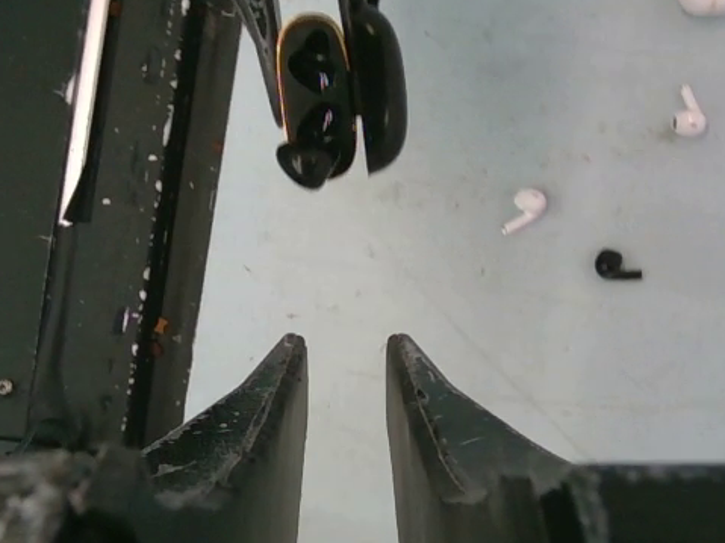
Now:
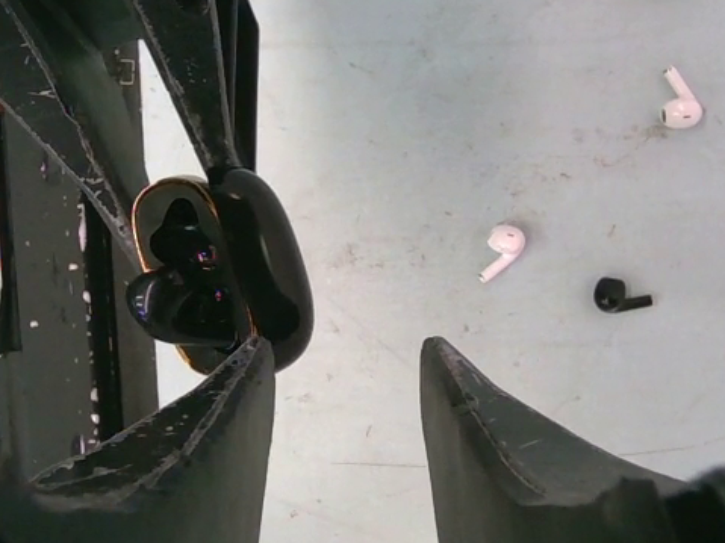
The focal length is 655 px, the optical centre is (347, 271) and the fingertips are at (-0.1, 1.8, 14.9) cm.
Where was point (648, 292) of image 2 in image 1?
[640, 268]
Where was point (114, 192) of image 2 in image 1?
[268, 18]
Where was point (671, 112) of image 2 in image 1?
[681, 121]
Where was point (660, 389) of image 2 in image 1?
[637, 353]
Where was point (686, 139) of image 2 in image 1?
[689, 147]
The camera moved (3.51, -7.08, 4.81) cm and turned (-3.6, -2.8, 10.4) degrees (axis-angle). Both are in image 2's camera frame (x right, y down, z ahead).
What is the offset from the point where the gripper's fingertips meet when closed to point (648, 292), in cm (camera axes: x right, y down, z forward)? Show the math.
Same point in image 1: (640, 268)
Lens distortion: small
With the camera's turn undone = (640, 268) rotated by (3.6, 2.8, -10.4) degrees = (671, 169)
Parallax in y = 169 - 292 = -123 px
Pixels from centre = 169 - 271 = -102 px
Depth = (focal length * move down - pixels from centre * move ahead) / parallax = (655 * (-7.08) - (-102) * 4.81) / (-123) = (-4637.4 - (-490.62)) / (-123) = -4146.78 / (-123) = 33.7 cm
Right of the camera = (x - centre x) * depth / focal length = (648 - 347) * 33.7 / 655 = 15.5 cm
Down from the camera = (y - centre y) * depth / focal length = (292 - 271) * 33.7 / 655 = 1.1 cm
Offset = (right, down, depth) - fingertips = (15.5, 1.1, 33.7) - (-0.1, 1.8, 14.9) = (15.6, -0.7, 18.8) cm
Between the fingers? no
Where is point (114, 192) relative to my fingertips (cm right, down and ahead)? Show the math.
Same point in image 1: (268, 18)
Lens distortion: small
With the camera's turn undone = (268, 18) rotated by (3.6, 2.8, -10.4) degrees = (250, -12)
Parallax in y = -12 - 192 = -204 px
Pixels from centre = -12 - 271 = -283 px
Depth = (focal length * move down - pixels from centre * move ahead) / parallax = (655 * (-7.08) - (-283) * 4.81) / (-204) = (-4637.4 - (-1361.23)) / (-204) = -3276.17 / (-204) = 16.1 cm
Right of the camera = (x - centre x) * depth / focal length = (114 - 347) * 16.1 / 655 = -5.7 cm
Down from the camera = (y - centre y) * depth / focal length = (192 - 271) * 16.1 / 655 = -1.9 cm
Offset = (right, down, depth) - fingertips = (-5.7, -1.9, 16.1) - (-0.1, 1.8, 14.9) = (-5.6, -3.7, 1.2) cm
Between the fingers? no
